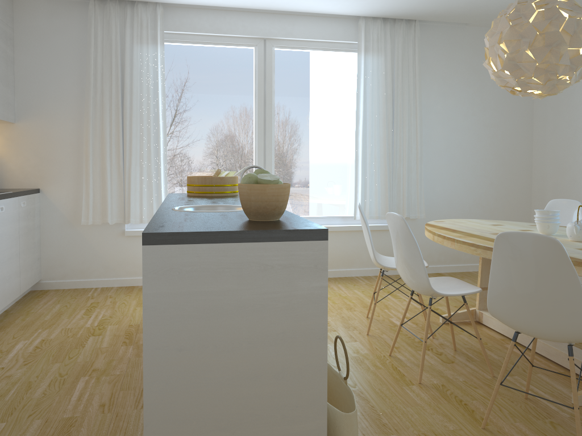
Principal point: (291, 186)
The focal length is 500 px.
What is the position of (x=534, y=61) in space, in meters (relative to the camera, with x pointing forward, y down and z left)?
(2.87, -0.71, -1.39)

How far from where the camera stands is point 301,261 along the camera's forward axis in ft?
5.48

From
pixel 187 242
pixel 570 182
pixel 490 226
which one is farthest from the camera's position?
pixel 570 182

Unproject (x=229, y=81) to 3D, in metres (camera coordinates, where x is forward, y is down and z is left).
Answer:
(5.08, -1.06, 0.62)

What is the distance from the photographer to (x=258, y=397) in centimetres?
166

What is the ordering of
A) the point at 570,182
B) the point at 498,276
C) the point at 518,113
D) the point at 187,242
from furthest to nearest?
1. the point at 518,113
2. the point at 570,182
3. the point at 498,276
4. the point at 187,242

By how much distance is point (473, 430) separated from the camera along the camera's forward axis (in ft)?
7.26

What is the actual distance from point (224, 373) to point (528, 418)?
1.55 m

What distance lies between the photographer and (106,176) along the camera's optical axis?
15.4 feet

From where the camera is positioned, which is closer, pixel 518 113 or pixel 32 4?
pixel 32 4

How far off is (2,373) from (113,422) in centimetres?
96

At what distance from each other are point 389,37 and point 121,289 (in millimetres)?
3671

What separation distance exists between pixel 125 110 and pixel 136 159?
1.53ft

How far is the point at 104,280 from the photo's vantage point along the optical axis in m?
4.81

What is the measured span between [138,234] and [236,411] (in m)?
3.44

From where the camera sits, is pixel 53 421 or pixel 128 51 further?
pixel 128 51

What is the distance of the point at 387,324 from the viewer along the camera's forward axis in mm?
3703

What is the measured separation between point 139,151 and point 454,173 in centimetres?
332

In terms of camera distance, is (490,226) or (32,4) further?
(32,4)

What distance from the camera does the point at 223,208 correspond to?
2665mm

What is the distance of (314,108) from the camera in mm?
5272

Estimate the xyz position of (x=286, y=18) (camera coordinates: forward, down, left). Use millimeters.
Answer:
(5083, -1698, 43)

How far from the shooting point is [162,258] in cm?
158
